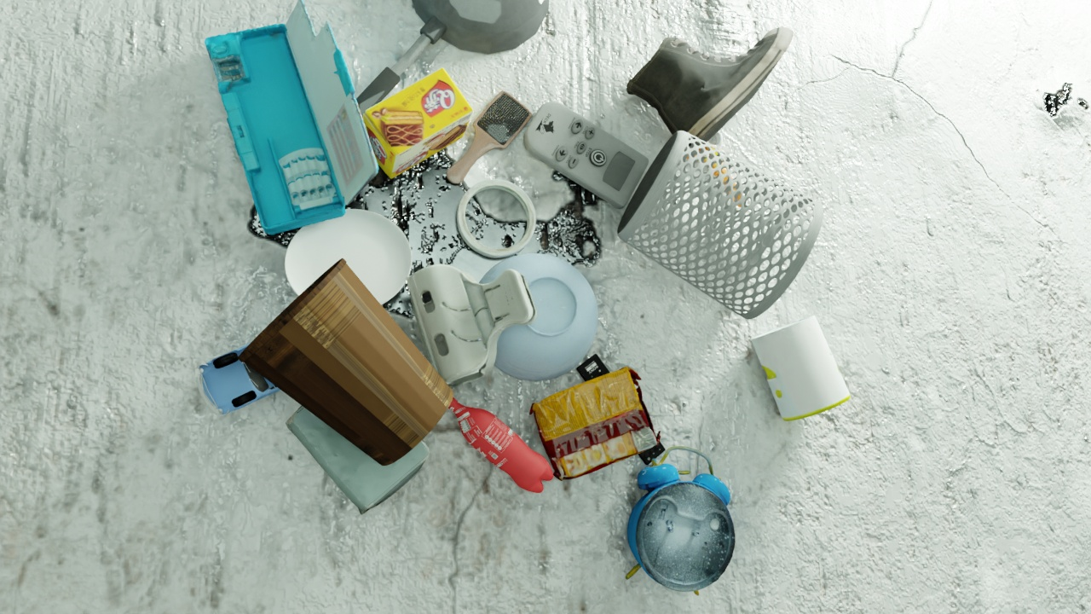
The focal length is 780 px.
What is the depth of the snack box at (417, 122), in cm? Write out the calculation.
Opposite edges: (372, 148), (463, 95)
Physical span across the line of sight ≈ 11.8 cm
Span in pixels = √((463 − 372)² + (148 − 95)²) = 105 px
Depth = focal length × physical span ÷ span in pixels = 780 × 11.8 ÷ 105 = 87.7 cm
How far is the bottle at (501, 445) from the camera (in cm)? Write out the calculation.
Opposite edges: (453, 398), (548, 480)
Physical span across the line of sight ≈ 13.8 cm
Span in pixels = √((548 − 453)² + (480 − 398)²) = 125 px
Depth = focal length × physical span ÷ span in pixels = 780 × 13.8 ÷ 125 = 86.1 cm
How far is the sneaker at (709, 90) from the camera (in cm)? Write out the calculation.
Opposite edges: (781, 27), (684, 131)
Physical span across the line of sight ≈ 17.8 cm
Span in pixels = √((781 − 684)² + (131 − 27)²) = 142 px
Depth = focal length × physical span ÷ span in pixels = 780 × 17.8 ÷ 142 = 97.8 cm
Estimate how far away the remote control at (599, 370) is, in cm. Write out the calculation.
Opposite edges: (585, 359), (656, 457)
Physical span across the line of sight ≈ 14.1 cm
Span in pixels = √((656 − 585)² + (457 − 359)²) = 121 px
Depth = focal length × physical span ÷ span in pixels = 780 × 14.1 ÷ 121 = 90.9 cm
